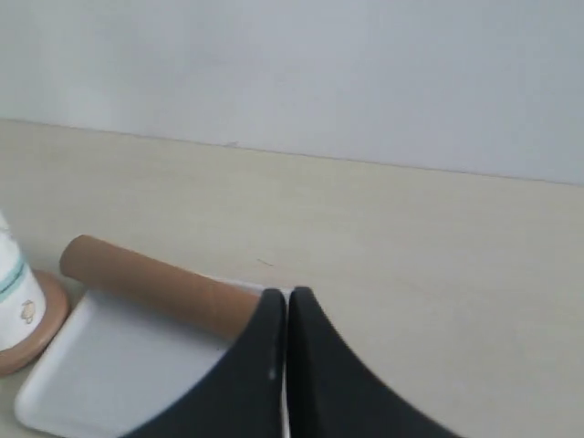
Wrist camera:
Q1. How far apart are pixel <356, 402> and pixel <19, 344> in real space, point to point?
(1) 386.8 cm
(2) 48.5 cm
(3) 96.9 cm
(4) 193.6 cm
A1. 2

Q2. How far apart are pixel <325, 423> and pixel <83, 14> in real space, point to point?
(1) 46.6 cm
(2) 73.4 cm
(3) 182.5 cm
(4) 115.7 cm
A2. 2

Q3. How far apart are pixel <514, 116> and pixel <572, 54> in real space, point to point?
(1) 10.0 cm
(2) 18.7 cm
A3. 1

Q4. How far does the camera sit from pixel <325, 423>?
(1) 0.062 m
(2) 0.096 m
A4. 1

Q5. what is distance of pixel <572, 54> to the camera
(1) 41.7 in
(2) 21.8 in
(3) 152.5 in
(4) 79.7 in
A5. 2

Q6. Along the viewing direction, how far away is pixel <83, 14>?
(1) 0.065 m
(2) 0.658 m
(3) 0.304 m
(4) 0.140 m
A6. 2

